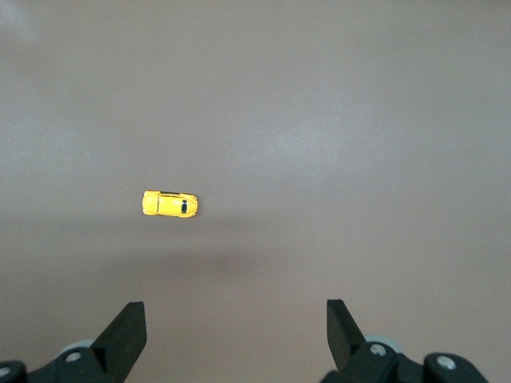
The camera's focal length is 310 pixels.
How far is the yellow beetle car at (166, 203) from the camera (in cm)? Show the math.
True size ~ 10.3 cm
Endpoints: (142, 202), (197, 206)
Size in the image = sqrt((197 - 142)**2 + (206 - 202)**2) = 55 px
Distance = focal length * true size / size in the image = 310 * 10.3 / 55 = 58.1 cm
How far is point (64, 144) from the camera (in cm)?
60.7
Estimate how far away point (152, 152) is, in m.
0.607
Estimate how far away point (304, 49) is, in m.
0.594
